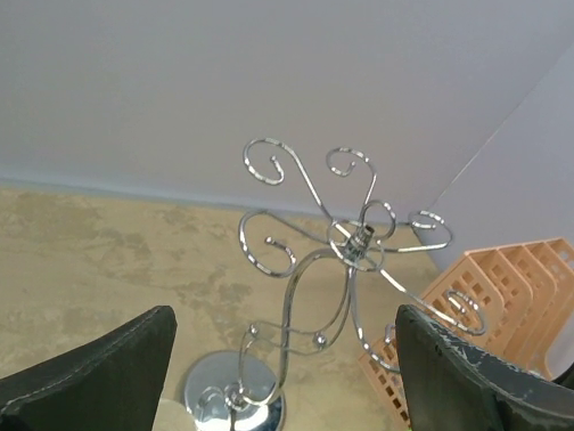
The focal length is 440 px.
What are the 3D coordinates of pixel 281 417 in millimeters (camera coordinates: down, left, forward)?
(266, 7, 569)

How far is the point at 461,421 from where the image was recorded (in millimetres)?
83

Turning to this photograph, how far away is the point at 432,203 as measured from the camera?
111.3 cm

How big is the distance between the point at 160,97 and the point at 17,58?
181 mm

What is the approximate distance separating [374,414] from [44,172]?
2.076ft

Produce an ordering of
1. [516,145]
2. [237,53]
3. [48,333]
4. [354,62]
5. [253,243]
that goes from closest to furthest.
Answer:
[48,333] < [237,53] < [354,62] < [253,243] < [516,145]

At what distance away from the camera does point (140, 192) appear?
0.787 m

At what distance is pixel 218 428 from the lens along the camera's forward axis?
51.9cm

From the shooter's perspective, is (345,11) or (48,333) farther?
(345,11)

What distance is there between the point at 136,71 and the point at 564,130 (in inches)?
31.03

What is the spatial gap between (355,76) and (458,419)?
2.411 feet

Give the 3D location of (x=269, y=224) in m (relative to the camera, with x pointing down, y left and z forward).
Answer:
(0.017, 0.034, 0.872)

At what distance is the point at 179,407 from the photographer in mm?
355

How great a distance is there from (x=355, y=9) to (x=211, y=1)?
0.216 m

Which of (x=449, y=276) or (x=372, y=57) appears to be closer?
(x=449, y=276)

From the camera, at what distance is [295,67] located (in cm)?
71.6

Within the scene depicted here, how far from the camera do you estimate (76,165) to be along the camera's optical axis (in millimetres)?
722

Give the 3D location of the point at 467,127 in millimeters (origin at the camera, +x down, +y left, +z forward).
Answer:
(-190, -389, 944)

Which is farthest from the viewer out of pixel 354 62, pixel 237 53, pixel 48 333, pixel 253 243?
pixel 253 243

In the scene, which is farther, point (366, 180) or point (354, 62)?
point (366, 180)

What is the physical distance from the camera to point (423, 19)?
720 mm

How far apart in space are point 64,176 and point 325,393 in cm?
53.1

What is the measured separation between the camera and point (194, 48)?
644mm
